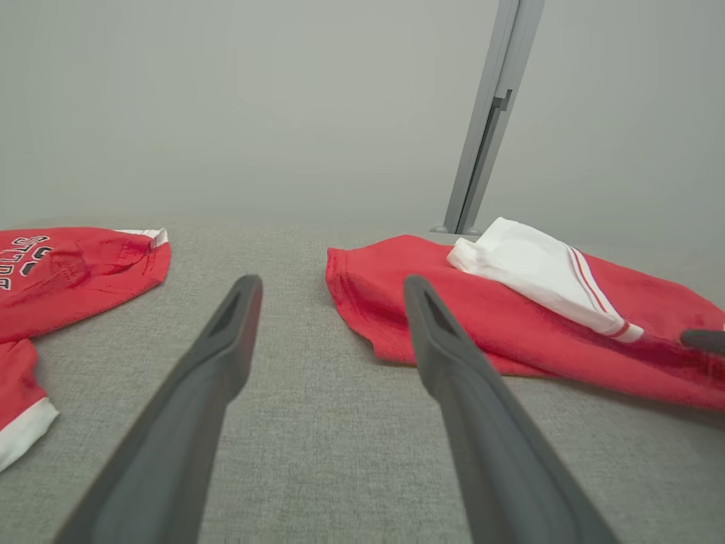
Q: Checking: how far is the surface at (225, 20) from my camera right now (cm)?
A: I'd estimate 54.3 cm.
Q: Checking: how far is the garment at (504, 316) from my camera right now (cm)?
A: I'd estimate 27.1 cm.
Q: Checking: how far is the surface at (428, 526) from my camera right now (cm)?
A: I'd estimate 17.0 cm.
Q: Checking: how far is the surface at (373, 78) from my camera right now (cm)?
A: I'd estimate 60.0 cm.
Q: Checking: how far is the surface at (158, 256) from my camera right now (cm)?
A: I'd estimate 32.1 cm.
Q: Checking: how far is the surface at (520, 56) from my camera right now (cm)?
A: I'd estimate 59.5 cm.
